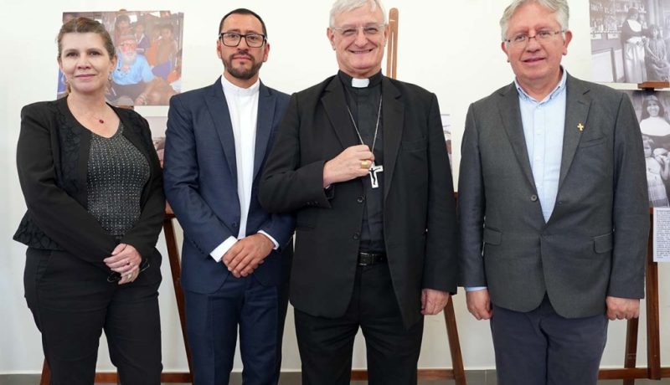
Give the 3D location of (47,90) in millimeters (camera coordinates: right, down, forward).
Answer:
(-1745, -617, 3258)

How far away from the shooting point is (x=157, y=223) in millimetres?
2082

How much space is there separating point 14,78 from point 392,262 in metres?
2.74

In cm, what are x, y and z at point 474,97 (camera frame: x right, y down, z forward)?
(85, -58, 328)

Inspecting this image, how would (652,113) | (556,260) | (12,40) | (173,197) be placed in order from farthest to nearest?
1. (12,40)
2. (652,113)
3. (173,197)
4. (556,260)

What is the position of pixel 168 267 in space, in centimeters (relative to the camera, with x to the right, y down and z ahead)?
(-103, 46, 333)

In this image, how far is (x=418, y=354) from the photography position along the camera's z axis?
1.89m

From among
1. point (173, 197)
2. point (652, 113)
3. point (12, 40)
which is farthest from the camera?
point (12, 40)

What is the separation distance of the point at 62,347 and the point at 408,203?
4.39 ft

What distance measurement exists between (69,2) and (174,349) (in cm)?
223

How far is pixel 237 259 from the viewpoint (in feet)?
6.75

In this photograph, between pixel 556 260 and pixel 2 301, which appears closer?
pixel 556 260

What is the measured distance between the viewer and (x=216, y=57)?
3.27 meters

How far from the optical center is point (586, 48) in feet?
10.6

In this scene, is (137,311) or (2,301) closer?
(137,311)

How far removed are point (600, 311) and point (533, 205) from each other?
420mm

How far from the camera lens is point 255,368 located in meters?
2.25

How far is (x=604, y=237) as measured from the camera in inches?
69.6

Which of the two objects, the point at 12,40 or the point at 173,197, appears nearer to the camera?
the point at 173,197

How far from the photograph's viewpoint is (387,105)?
187cm

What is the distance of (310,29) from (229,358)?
198cm

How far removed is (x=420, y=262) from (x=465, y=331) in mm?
1780

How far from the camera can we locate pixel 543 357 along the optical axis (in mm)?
1851
